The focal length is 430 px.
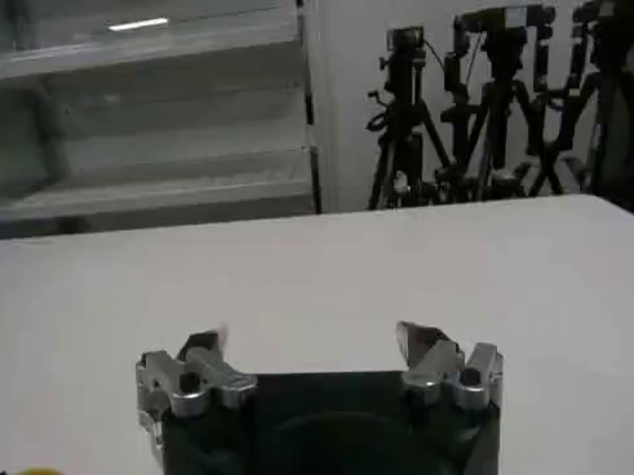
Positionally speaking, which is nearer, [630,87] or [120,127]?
[630,87]

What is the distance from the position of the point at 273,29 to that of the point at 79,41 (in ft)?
2.54

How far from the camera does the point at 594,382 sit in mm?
287

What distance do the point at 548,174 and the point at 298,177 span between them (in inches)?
28.30

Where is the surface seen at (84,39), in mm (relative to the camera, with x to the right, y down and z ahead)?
(-750, -637, 1359)

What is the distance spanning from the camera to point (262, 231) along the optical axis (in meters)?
0.61

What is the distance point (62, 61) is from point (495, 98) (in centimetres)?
109.0

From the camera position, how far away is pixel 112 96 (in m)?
1.39

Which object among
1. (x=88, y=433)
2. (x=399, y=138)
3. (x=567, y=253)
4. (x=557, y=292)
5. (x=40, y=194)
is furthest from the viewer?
(x=40, y=194)

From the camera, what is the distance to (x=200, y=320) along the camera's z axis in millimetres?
405

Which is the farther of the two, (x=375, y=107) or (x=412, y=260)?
(x=375, y=107)

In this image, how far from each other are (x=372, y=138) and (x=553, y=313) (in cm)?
118.4

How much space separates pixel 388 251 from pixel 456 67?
0.78 m

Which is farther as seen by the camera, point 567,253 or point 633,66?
point 633,66

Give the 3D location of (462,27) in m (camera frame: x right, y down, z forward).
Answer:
(0.358, -0.514, 1.064)

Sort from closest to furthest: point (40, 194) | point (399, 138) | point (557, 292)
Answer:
point (557, 292) → point (399, 138) → point (40, 194)

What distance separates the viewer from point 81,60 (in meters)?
1.00

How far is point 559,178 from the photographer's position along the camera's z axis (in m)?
1.33

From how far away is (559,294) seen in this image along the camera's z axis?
390mm

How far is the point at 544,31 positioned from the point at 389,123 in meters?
0.48

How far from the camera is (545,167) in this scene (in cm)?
123.7

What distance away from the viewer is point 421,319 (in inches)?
14.73

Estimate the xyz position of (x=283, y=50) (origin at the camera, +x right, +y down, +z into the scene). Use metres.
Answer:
(-0.104, -0.570, 1.317)
